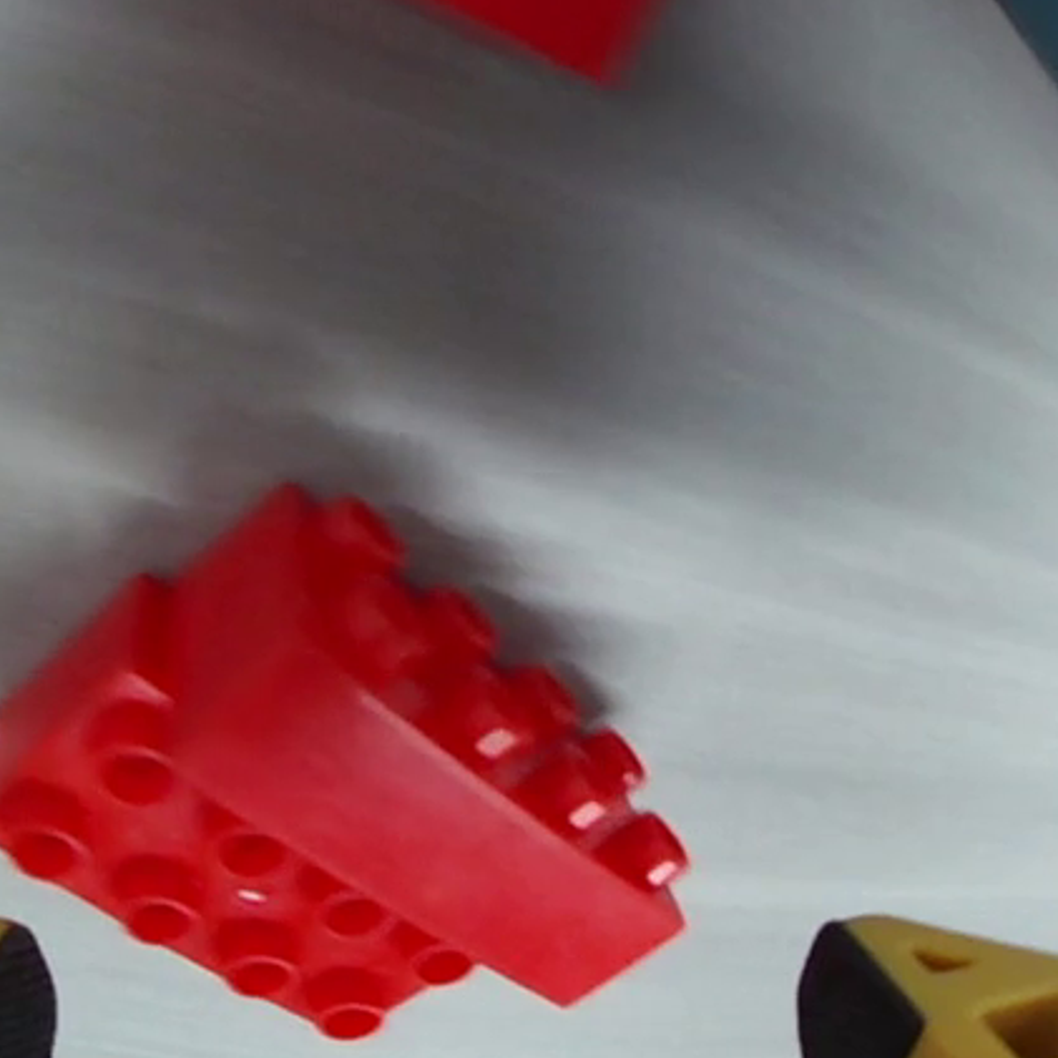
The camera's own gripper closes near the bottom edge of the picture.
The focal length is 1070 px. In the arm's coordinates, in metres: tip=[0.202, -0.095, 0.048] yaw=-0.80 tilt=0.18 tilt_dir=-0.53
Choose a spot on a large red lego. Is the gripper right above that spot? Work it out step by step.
Large red lego: pixel (325, 782)
Going straight down, the gripper lands at: (389, 907)
Error right in the picture ≈ -0.006 m
Error up in the picture ≈ 0.018 m
Picture right, in the arm's axes = (cos(yaw), sin(yaw)) = (cos(-0.80), sin(-0.80)) = (0.697, -0.717)
Picture up, in the arm's axes = (-sin(yaw), cos(yaw)) = (0.717, 0.697)
Move = error right · picture right + error up · picture up = -0.006 · (0.697, -0.717) + 0.018 · (0.717, 0.697) = (0.009, 0.017) m
Target = tip + move = (0.202, -0.095) + (0.009, 0.017) = (0.211, -0.078) m
Length of the move = √(0.009² + 0.017²) = 0.019 m
Lined up (within 0.02 m)? 0.019 < 0.02, so yes
